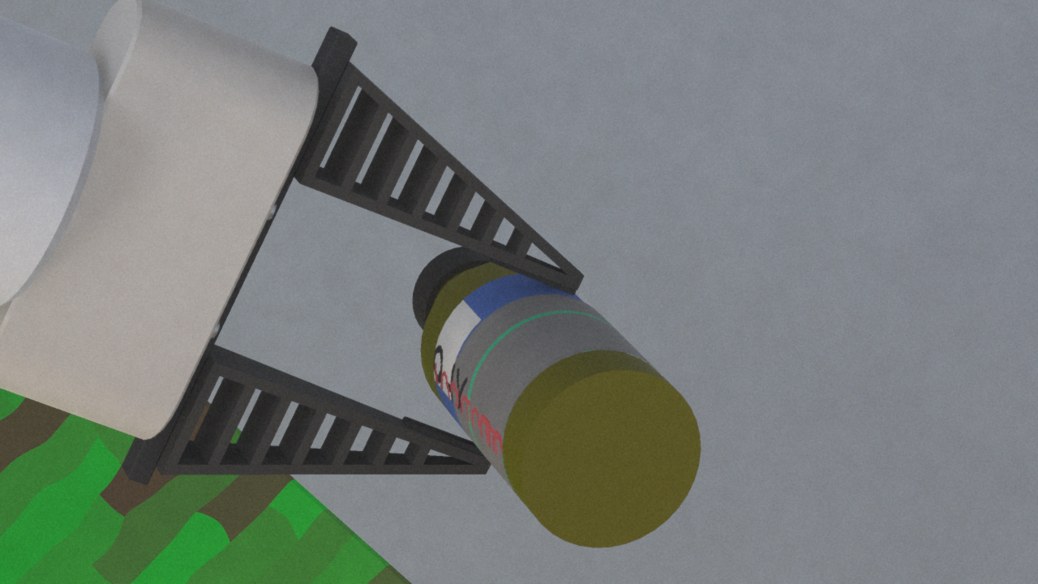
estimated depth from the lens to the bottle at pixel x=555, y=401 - 0.83 m
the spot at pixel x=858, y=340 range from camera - 2.06 m
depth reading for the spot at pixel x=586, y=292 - 2.08 m
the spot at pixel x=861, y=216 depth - 2.10 m
